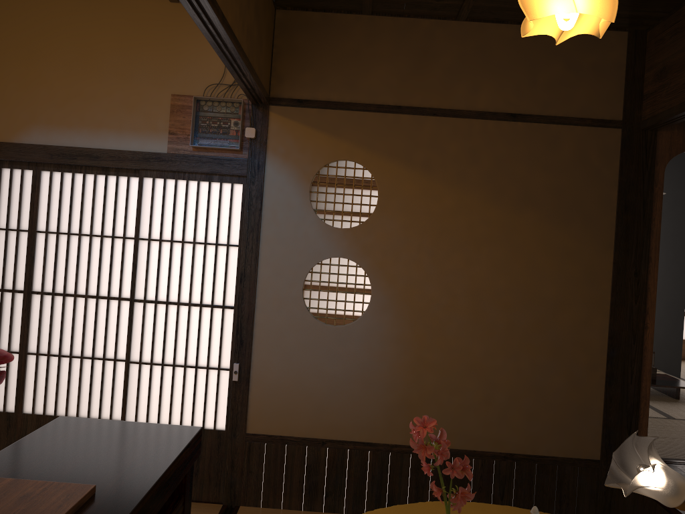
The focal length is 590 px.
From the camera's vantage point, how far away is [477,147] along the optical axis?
360cm

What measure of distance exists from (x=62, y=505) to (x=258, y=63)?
7.98 feet

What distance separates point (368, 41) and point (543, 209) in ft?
4.83

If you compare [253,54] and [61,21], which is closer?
[253,54]

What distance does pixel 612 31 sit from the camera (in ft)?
11.8

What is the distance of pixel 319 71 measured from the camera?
3.62 metres

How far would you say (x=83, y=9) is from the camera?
365cm

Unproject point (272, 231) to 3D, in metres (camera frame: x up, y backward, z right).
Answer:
(0.05, -3.62, -0.43)

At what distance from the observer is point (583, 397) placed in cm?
357

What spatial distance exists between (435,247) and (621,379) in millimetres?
1364

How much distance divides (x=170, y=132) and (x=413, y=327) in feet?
6.24

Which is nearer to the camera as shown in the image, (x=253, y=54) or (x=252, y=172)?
(x=253, y=54)

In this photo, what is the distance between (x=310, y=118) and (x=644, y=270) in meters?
2.22

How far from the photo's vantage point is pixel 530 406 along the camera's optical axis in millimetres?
3580

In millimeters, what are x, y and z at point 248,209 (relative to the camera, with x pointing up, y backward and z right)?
(183, -3614, -573)

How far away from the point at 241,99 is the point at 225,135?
24cm

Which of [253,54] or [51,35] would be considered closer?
[253,54]

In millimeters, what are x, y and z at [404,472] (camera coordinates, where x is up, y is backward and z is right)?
(-1402, -3580, 374)

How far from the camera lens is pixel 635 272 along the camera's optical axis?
11.7 feet

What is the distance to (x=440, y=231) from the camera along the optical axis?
3601mm

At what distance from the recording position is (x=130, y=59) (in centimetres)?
364
